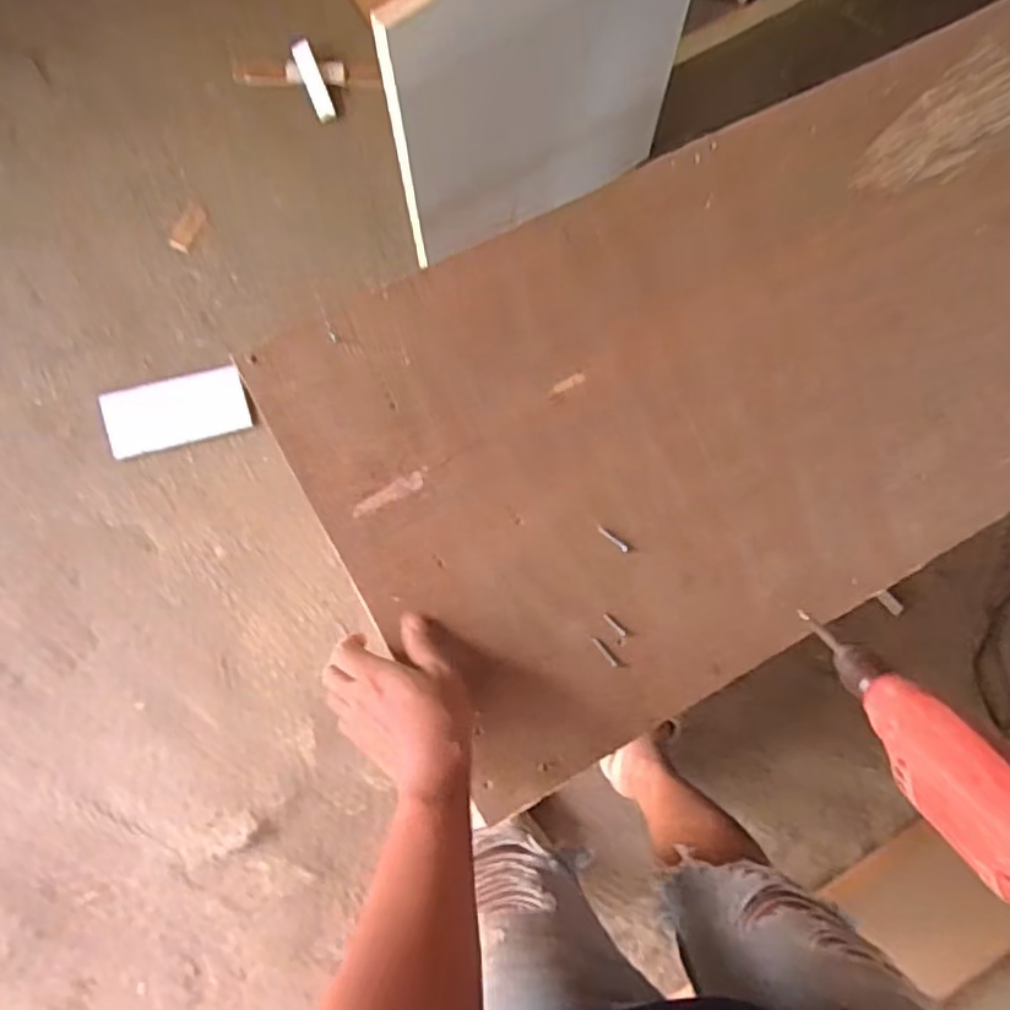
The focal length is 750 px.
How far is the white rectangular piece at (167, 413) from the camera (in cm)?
118.4
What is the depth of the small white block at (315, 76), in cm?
126.7
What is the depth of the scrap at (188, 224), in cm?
122.2
